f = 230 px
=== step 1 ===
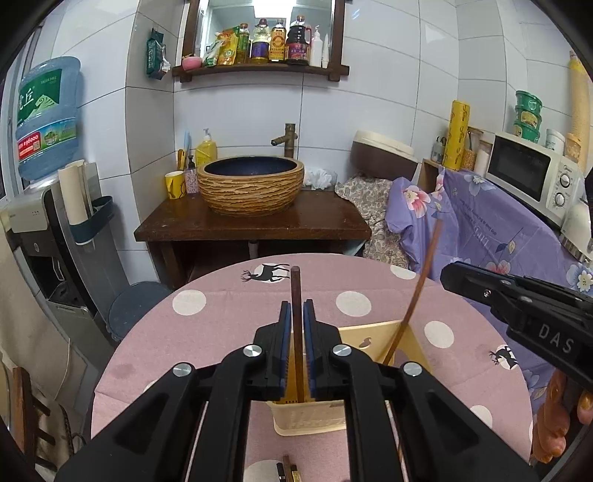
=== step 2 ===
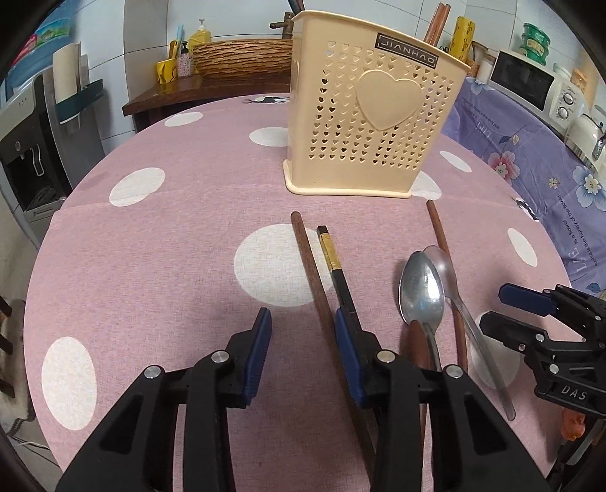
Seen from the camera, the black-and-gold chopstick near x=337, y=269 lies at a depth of 5.9 inches.
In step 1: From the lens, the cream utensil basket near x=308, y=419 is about 6.4 inches away.
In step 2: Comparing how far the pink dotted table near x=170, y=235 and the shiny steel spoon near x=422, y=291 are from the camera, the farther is the pink dotted table.
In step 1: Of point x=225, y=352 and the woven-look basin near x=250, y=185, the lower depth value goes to point x=225, y=352.
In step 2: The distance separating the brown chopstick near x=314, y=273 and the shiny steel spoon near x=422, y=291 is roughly 2.8 inches.
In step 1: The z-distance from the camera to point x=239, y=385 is 2.4 inches.
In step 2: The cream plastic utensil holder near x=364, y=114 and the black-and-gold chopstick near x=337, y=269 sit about 4.6 inches from each other.
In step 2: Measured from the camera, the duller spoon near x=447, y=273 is 6.0 inches away.
